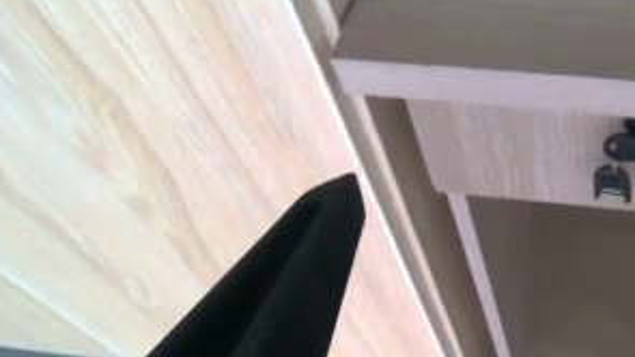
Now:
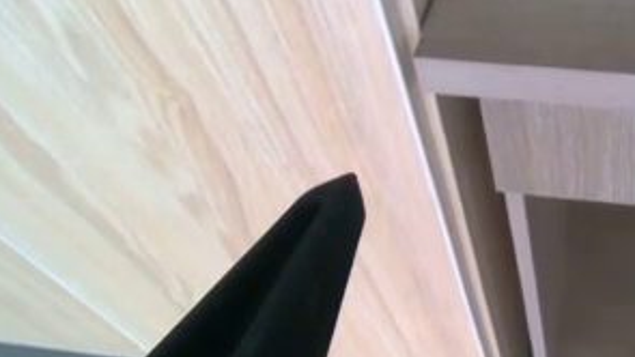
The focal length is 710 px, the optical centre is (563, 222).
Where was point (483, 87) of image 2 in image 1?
[404, 88]
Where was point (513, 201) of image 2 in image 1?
[456, 201]
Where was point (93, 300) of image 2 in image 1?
[55, 300]
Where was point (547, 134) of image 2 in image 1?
[477, 134]
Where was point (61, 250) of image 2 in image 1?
[16, 251]
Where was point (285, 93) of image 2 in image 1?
[211, 95]
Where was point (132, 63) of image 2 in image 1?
[57, 65]
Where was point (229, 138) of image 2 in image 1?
[163, 140]
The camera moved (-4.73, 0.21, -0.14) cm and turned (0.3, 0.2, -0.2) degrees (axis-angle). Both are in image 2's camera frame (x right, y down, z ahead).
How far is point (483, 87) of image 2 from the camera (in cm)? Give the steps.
Same point in image 1: (404, 88)
Lens distortion: small
Without the rotation = (404, 88) rotated by (-0.3, -0.2, 0.2) degrees = (402, 91)
Parallax in x = 402 − 483 = -81 px
Pixels from centre = 402 − 563 = -161 px
Depth = (focal length × move right − pixels from centre × move ahead) / parallax = (710 × (-4.73) − (-161) × (-0.14)) / (-81) = (-3358.3 − 22.54) / (-81) = -3380.84 / (-81) = 41.7 cm
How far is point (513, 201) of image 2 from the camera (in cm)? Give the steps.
Same point in image 1: (456, 201)
Lens distortion: small
Without the rotation = (456, 201) rotated by (-0.3, -0.2, 0.2) degrees = (454, 204)
Parallax in x = 454 − 513 = -59 px
Pixels from centre = 454 − 563 = -109 px
Depth = (focal length × move right − pixels from centre × move ahead) / parallax = (710 × (-4.73) − (-109) × (-0.14)) / (-59) = (-3358.3 − 15.26) / (-59) = -3373.56 / (-59) = 57.2 cm
